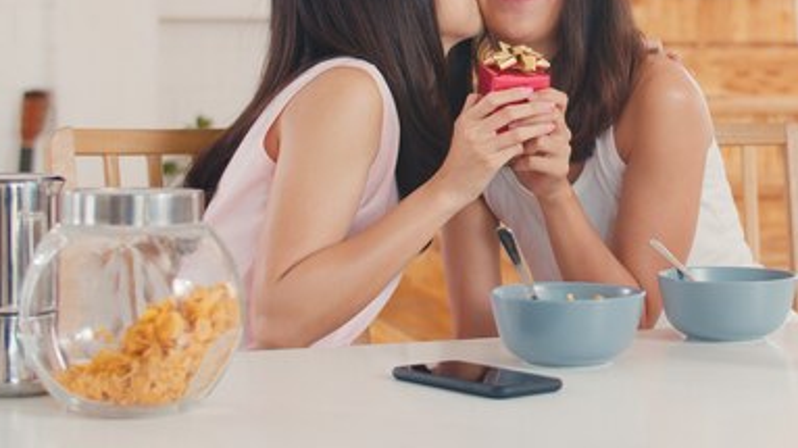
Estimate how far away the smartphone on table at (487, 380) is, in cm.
127.0
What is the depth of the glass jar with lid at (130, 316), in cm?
116.0
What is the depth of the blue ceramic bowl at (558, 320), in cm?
135.4
